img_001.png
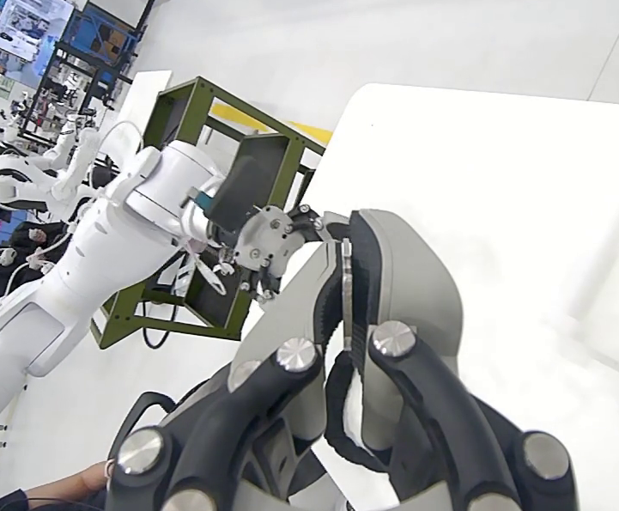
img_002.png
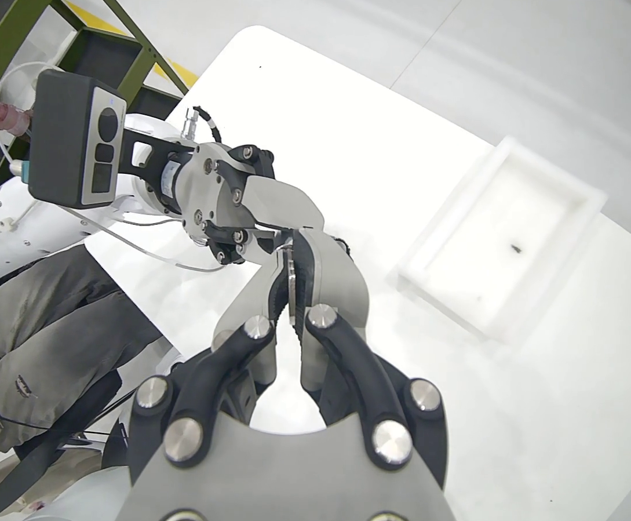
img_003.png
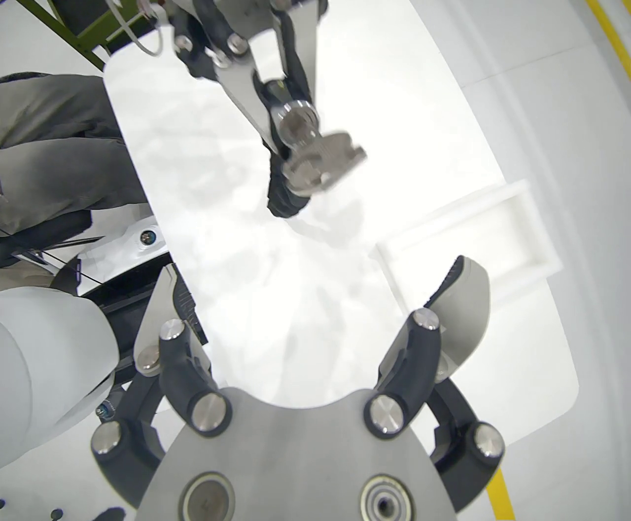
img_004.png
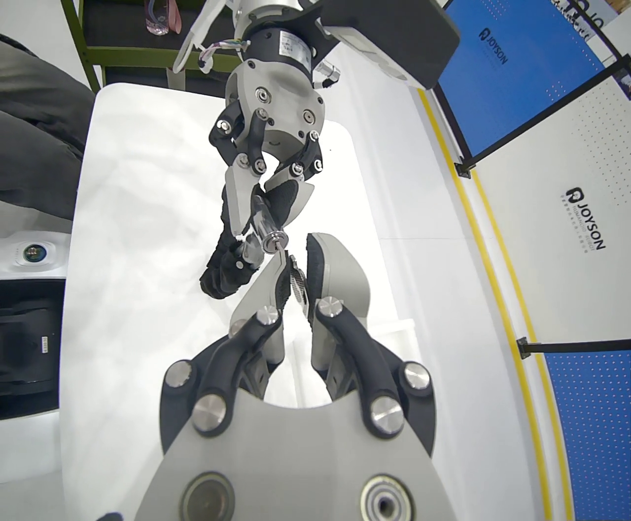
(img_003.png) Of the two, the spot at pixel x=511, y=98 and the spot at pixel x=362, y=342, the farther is the spot at pixel x=511, y=98.
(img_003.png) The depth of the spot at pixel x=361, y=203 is 41.3 cm.
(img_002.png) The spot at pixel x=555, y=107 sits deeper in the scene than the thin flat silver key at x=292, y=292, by 91.5 cm.
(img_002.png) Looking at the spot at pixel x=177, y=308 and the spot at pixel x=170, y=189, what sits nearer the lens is the spot at pixel x=170, y=189.
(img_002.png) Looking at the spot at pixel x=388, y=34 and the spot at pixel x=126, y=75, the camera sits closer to the spot at pixel x=126, y=75.
